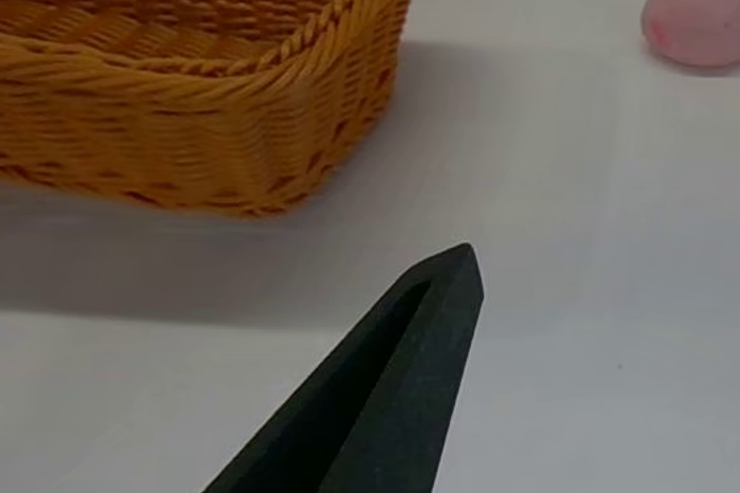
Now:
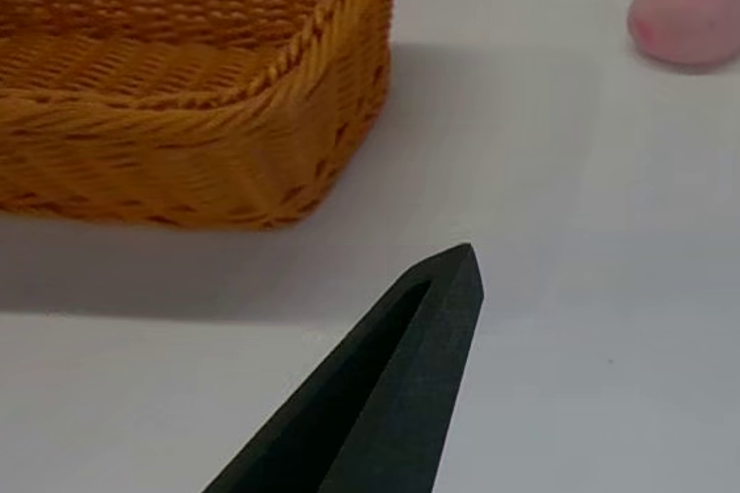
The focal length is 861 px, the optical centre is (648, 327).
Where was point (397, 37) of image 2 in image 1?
[407, 40]
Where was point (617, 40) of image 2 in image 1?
[631, 41]
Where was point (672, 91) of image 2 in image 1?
[684, 93]
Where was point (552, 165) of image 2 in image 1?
[561, 166]
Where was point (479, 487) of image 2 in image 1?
[481, 489]
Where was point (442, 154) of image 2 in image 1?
[452, 153]
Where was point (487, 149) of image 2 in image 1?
[497, 148]
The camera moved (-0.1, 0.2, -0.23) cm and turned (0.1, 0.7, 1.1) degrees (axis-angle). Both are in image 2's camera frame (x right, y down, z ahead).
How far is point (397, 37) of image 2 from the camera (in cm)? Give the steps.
Same point in image 1: (407, 40)
Lens distortion: too large to triangulate
Depth by eye ≈ 42.1 cm
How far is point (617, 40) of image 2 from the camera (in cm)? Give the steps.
Same point in image 1: (631, 41)
Lens distortion: small
Without the rotation = (631, 41) rotated by (-0.1, -0.7, -1.1) degrees = (615, 43)
Shift in y = 43 - 40 = 3 px, too small to triangulate
Depth by eye ≈ 42.5 cm
